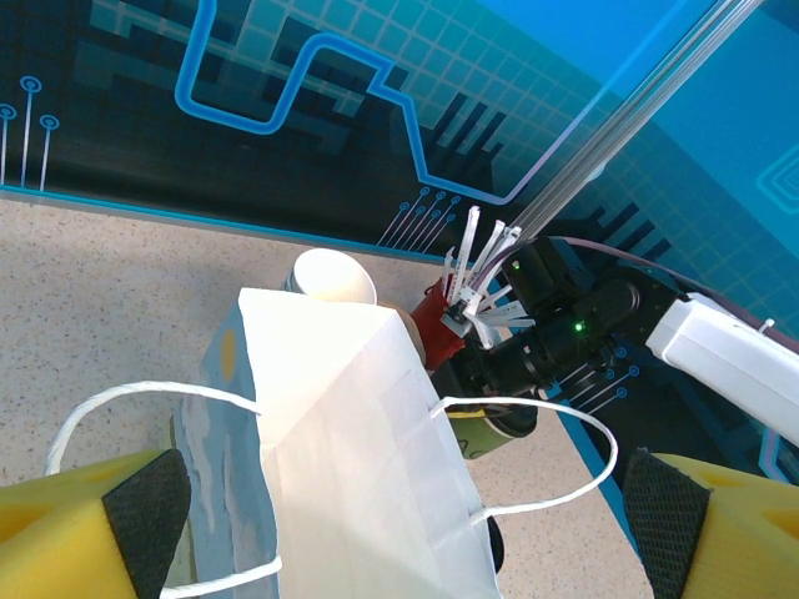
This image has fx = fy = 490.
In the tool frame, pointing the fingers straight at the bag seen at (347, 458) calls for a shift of 4 cm left and 20 cm down.
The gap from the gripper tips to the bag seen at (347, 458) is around 28 cm.
